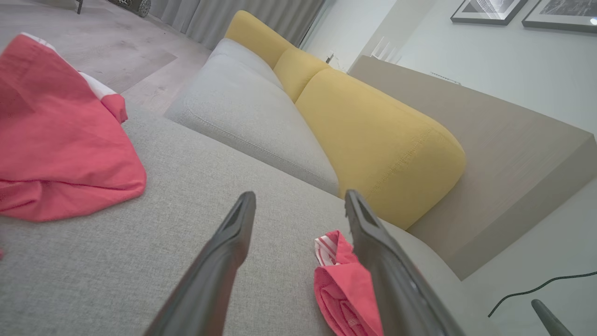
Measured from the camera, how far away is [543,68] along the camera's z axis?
0.952 metres

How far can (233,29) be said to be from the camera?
245.8 centimetres

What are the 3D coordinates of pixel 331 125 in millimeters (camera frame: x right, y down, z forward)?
(156, -251, 1076)

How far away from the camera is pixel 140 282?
167mm

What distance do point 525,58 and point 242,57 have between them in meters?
1.692

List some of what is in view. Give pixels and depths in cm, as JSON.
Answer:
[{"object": "folded garment", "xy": [342, 284], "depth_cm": 22.6}, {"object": "crumpled garment", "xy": [60, 140], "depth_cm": 18.1}]

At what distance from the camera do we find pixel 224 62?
1.148 m

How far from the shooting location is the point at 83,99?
0.713 feet

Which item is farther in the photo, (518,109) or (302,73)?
(302,73)

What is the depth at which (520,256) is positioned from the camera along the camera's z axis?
788 millimetres

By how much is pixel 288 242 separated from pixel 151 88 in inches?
53.98

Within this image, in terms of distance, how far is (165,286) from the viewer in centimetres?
17.6

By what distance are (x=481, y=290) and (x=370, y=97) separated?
0.873 m

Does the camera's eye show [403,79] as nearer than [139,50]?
Yes

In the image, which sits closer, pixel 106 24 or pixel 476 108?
pixel 476 108

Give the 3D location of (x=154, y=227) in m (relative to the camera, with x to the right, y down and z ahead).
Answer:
(-0.132, 0.045, 0.206)

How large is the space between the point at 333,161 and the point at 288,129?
26.7 centimetres

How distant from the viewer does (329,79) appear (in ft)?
4.323
